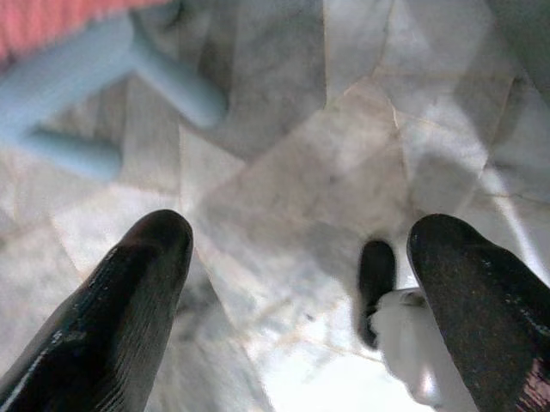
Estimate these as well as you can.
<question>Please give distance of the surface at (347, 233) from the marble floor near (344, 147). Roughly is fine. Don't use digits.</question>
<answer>Seventeen centimetres.</answer>
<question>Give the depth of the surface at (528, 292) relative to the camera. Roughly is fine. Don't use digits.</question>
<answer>Six centimetres.</answer>
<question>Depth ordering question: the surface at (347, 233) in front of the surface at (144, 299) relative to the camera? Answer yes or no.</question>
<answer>No.</answer>
